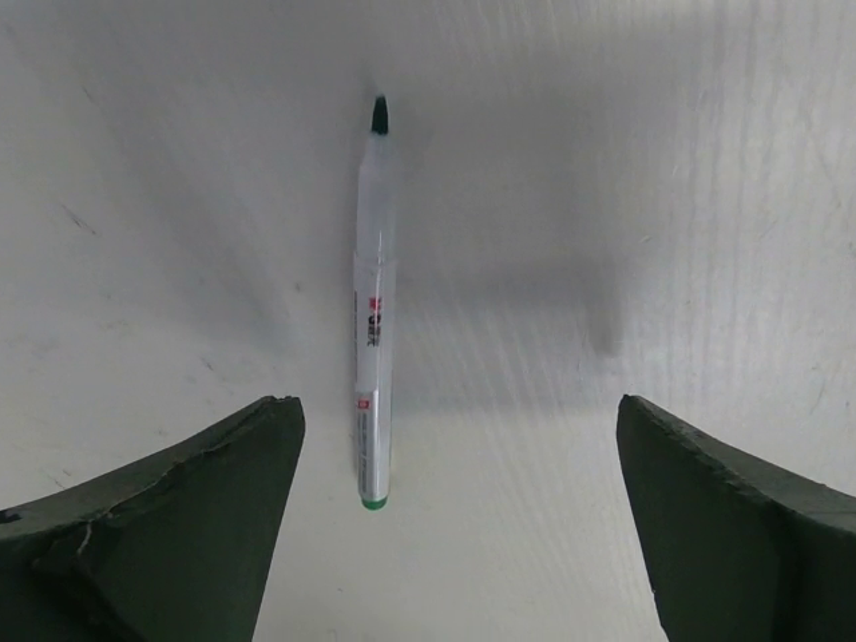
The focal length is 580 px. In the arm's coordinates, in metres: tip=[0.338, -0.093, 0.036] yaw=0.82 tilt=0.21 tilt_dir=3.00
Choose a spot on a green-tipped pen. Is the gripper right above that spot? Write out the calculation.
Green-tipped pen: pixel (373, 306)
Spot straight below the gripper: (461, 363)
Error right in the picture ≈ -0.022 m
Error up in the picture ≈ 0.018 m
Picture right, in the arm's axes = (cos(yaw), sin(yaw)) = (cos(0.82), sin(0.82)) = (0.682, 0.731)
Picture up, in the arm's axes = (-sin(yaw), cos(yaw)) = (-0.731, 0.682)
Move = error right × picture right + error up × picture up = -0.022 × (0.682, 0.731) + 0.018 × (-0.731, 0.682) = (-0.028, -0.004) m
Goal = tip + move = (0.338, -0.093) + (-0.028, -0.004) = (0.310, -0.097) m
Length of the move = √((-0.028)² + (-0.004)²) = 0.028 m
Lined up (within 0.02 m)? 0.028 ≥ 0.02, so no
